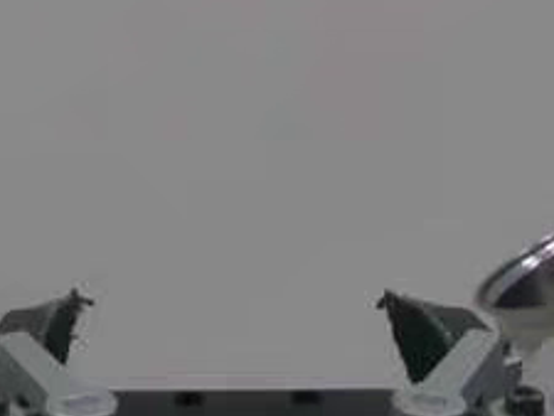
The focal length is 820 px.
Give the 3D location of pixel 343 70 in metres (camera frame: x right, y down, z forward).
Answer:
(0.049, -0.106, 0.623)

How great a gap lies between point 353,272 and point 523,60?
20.5 centimetres

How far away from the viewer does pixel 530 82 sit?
2.067 feet

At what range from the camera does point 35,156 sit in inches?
24.05

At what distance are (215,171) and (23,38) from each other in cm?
18.1

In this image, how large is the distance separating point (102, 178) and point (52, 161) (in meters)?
0.040

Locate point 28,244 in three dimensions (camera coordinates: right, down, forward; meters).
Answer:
(-0.192, 0.028, 0.615)

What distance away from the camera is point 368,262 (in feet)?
2.099

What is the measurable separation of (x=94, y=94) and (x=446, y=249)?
294mm

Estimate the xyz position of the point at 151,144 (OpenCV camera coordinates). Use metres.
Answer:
(-0.098, -0.050, 0.618)

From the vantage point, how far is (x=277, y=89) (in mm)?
622

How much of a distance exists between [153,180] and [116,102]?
6.7cm

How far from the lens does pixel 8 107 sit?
0.606 m

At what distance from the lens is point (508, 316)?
1.267ft

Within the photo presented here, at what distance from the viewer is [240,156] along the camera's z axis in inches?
24.57

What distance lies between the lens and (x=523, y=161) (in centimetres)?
63.9

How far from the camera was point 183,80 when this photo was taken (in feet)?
2.021

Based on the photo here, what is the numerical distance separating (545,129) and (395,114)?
0.113 meters
